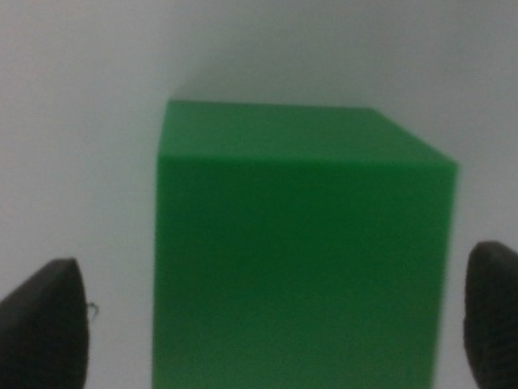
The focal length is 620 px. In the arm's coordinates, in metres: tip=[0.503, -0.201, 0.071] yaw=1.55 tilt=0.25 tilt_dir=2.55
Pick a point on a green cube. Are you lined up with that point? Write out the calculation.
Green cube: at (302, 244)
Where the gripper would land: (286, 293)
Offset right in the image ≈ 0.002 m
Offset up in the image ≈ 0.015 m
Image right, in the arm's axes = (cos(yaw), sin(yaw)) = (cos(1.55), sin(1.55)) = (0.021, 1.000)
Image up, in the arm's axes = (-sin(yaw), cos(yaw)) = (-1.000, 0.021)
Move = offset right · image right + offset up · image up = 0.002 · (0.021, 1.000) + 0.015 · (-1.000, 0.021) = (-0.015, 0.002) m
Target = tip + move = (0.503, -0.201) + (-0.015, 0.002) = (0.488, -0.199) m
Distance to move = √((-0.015)² + 0.002²) = 0.015 m
Lined up (within 0.02 m)? 0.015 < 0.02, so yes
